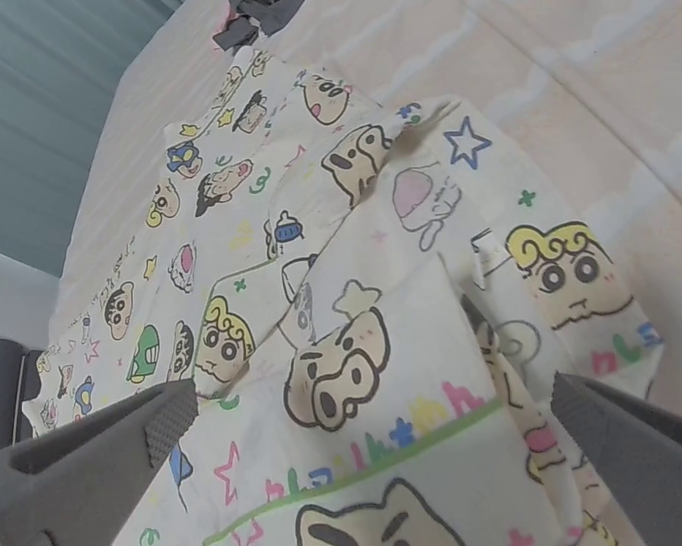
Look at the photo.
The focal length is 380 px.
Pixel column 106, row 36 or pixel column 665, row 42, which one's closer? -> pixel column 665, row 42
How far back from the lens is pixel column 125, row 146? -> 61.5 cm
How far off is pixel column 590, row 353 from whoever took this picture? -> 11.3 cm
How big is the depth gap between pixel column 249, row 174 and pixel column 593, row 296? -> 15.6 cm
